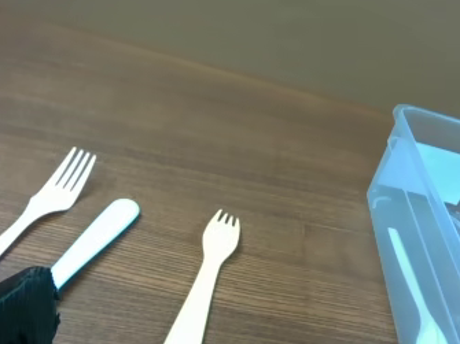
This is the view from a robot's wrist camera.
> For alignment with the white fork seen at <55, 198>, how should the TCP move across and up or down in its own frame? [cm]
15.9 cm to the left and 11.7 cm down
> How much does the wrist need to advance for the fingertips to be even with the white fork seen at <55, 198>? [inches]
8.0 in
